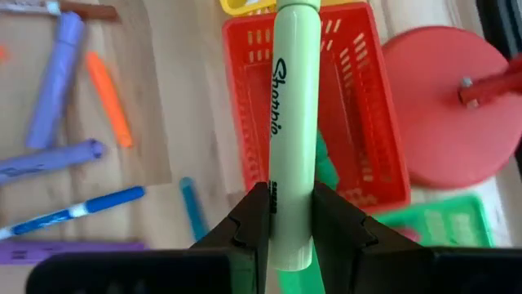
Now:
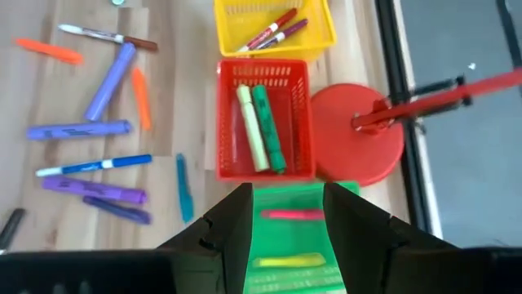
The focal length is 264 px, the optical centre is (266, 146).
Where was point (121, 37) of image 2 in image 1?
[55, 5]
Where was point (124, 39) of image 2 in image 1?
[61, 8]
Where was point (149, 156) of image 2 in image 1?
[140, 188]
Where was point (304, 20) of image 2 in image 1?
out of view
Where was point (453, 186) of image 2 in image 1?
hidden
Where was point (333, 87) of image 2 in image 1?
[406, 37]
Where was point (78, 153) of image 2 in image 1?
[32, 200]
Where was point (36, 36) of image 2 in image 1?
out of view
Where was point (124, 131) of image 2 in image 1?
[93, 157]
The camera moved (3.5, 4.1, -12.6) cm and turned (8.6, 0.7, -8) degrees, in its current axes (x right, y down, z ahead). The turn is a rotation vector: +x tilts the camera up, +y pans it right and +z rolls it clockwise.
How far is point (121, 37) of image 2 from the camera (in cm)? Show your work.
Same point in image 1: (55, 5)
Lens distortion: small
Without the rotation = (55, 5) rotated by (-8.6, -0.7, 8) degrees = (83, 26)
Shift in x = 83 − 121 = -38 px
Pixels from centre = 83 − 266 = -183 px
Depth = (focal length × move right − pixels from centre × move ahead) ÷ shift = (264 × 3.5 − (-183) × (-12.6)) ÷ (-38) = (924 − 2305.8) ÷ (-38) = -1381.8 ÷ (-38) = 36.4 cm
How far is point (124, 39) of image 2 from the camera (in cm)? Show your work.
Same point in image 1: (61, 8)
Lens distortion: small
Without the rotation = (61, 8) rotated by (-8.6, -0.7, 8) degrees = (88, 29)
Shift in x = 88 − 124 = -36 px
Pixels from centre = 88 − 266 = -178 px
Depth = (focal length × move right − pixels from centre × move ahead) ÷ shift = (264 × 3.5 − (-178) × (-12.6)) ÷ (-36) = (924 − 2242.8) ÷ (-36) = -1318.8 ÷ (-36) = 36.6 cm
